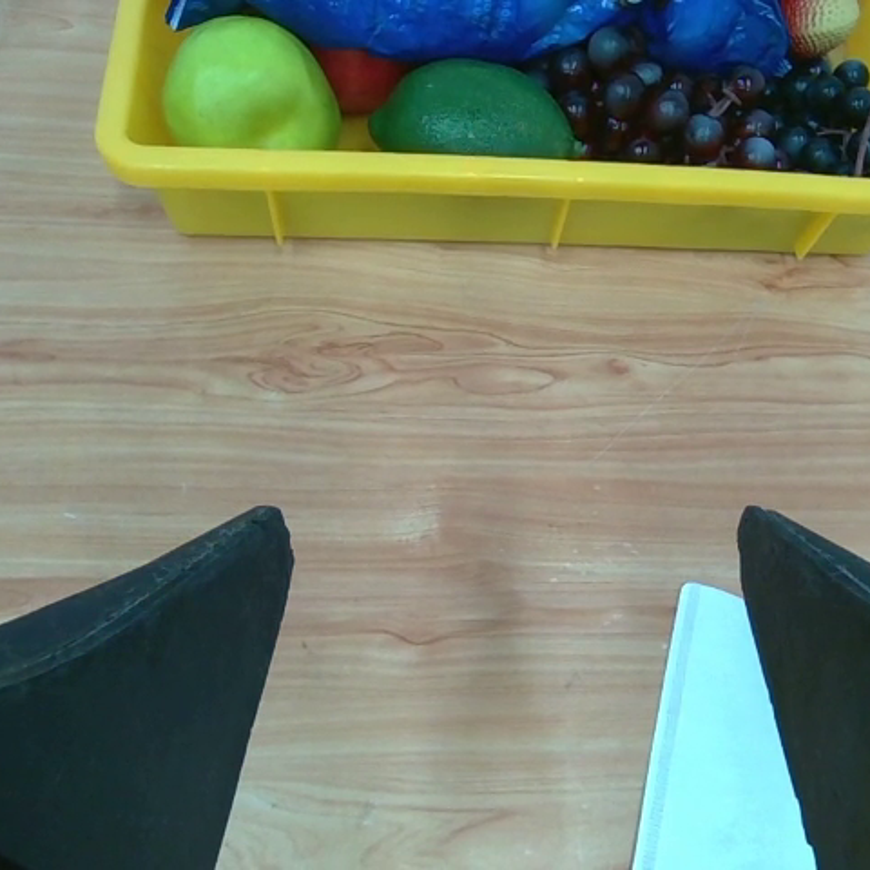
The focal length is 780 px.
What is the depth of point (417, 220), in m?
0.346
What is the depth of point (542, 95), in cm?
33.5
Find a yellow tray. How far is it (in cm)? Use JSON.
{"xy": [354, 191], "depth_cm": 32.1}
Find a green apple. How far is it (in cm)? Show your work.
Pixel: (247, 89)
Endpoints: (165, 83), (328, 83)
Size in the image = 328 - 165 = 163 px
True size ≈ 6.3 cm
Distance = focal length · true size / size in the image = 780 · 6.3 / 163 = 30.1 cm
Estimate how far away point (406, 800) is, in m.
0.273
